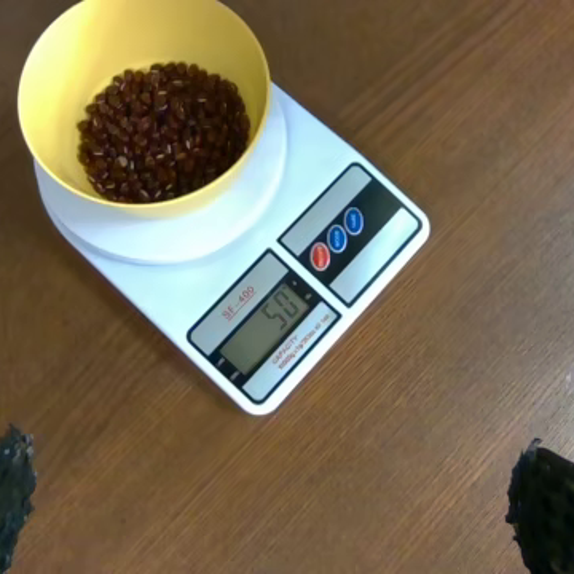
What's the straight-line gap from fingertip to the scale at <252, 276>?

The gap is 19.7 centimetres.

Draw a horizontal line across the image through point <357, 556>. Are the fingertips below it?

Nope.

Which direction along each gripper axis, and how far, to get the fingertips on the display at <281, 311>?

The hand-frame displacement from the fingertips to the display at <281, 311> is 0.1 centimetres to the right, 6.5 centimetres down and 18.1 centimetres forward.

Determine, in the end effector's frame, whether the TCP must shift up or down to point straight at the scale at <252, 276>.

For pointing at the scale at <252, 276>, the required vertical shift in the end effector's frame is down.

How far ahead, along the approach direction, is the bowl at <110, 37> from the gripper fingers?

Around 23.3 centimetres forward.

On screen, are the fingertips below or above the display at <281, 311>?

The fingertips appear below the display at <281, 311> in the picture.

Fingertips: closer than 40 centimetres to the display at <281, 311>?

Yep

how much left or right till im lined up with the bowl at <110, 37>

8.9 centimetres to the left to line up with the bowl at <110, 37>.

